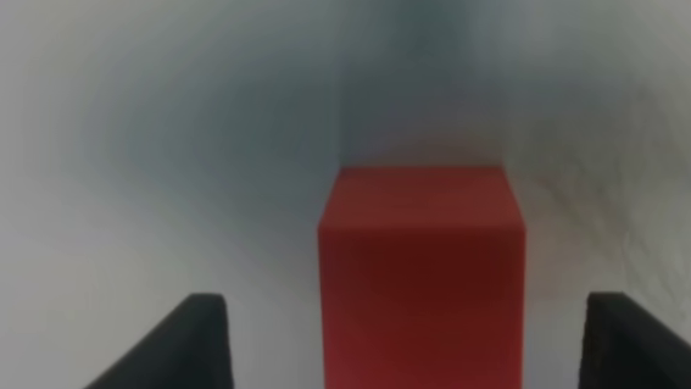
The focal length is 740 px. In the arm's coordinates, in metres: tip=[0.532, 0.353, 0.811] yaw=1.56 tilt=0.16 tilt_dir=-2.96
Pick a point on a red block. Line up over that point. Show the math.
Red block: at (424, 243)
Going straight down, the gripper lands at: (414, 259)
Gap right in the picture ~ 0.003 m
Gap up in the picture ~ 0.003 m
Picture right, in the arm's axes = (cos(yaw), sin(yaw)) = (cos(1.56), sin(1.56)) = (0.011, 1.000)
Picture up, in the arm's axes = (-sin(yaw), cos(yaw)) = (-1.000, 0.011)
Move = gap right * picture right + gap up * picture up = 0.003 * (0.011, 1.000) + 0.003 * (-1.000, 0.011) = (-0.003, 0.003) m
Target = tip + move = (0.532, 0.353) + (-0.003, 0.003) = (0.529, 0.356) m
Distance to move = sqrt((-0.003)**2 + 0.003**2) = 0.004 m
Lined up before the move (within 0.02 m)? 0.004 < 0.02, so yes
